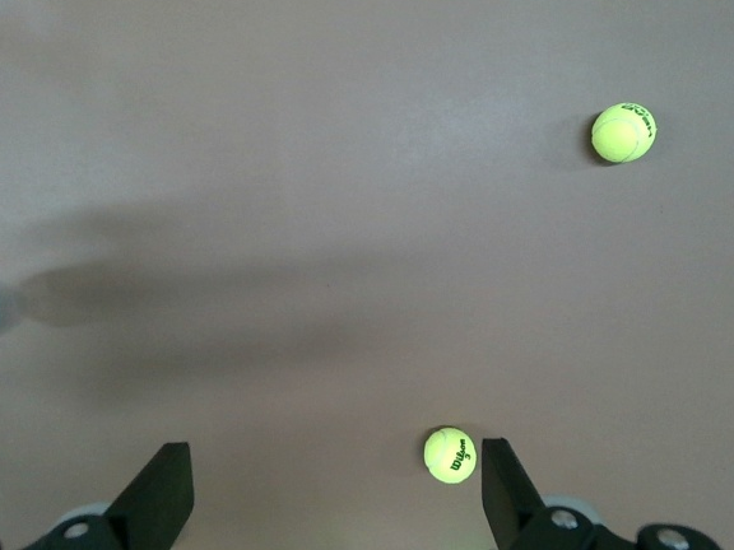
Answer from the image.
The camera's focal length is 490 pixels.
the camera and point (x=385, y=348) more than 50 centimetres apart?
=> Yes.
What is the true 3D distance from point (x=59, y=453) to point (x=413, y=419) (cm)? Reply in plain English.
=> Straight line: 51.9 centimetres.
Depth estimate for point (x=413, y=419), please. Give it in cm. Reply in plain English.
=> 68.2 centimetres, roughly.
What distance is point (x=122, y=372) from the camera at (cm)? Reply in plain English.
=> Depth: 69.1 centimetres.
